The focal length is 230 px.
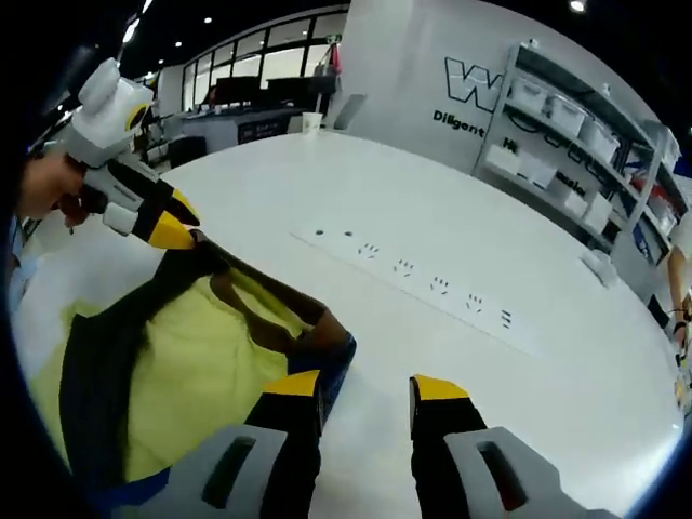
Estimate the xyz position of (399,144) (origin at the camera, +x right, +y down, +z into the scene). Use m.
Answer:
(0.423, -1.332, 2.131)

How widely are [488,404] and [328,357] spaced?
13.0 cm

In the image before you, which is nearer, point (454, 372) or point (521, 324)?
point (454, 372)

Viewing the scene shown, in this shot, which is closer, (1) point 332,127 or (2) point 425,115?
(2) point 425,115

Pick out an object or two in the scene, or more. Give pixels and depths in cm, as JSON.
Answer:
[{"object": "white power strip panel", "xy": [434, 287], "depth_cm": 22.2}, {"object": "garment", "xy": [180, 373], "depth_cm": 10.7}]

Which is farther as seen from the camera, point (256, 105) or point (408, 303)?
point (256, 105)

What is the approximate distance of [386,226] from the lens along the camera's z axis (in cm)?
29.0

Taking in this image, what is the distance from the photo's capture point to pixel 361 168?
0.46 meters

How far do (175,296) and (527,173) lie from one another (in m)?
2.15

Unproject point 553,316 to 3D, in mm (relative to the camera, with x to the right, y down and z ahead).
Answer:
(257, 61, 218)

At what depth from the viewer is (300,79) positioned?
226.8 cm

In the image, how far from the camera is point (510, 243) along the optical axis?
0.34 metres

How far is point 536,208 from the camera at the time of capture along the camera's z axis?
5.576 feet

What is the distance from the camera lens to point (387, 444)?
110 millimetres

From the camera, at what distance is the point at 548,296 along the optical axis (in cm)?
24.7

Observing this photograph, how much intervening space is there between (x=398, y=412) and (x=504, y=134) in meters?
2.42

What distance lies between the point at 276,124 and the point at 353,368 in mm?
2243

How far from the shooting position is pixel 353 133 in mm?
2168
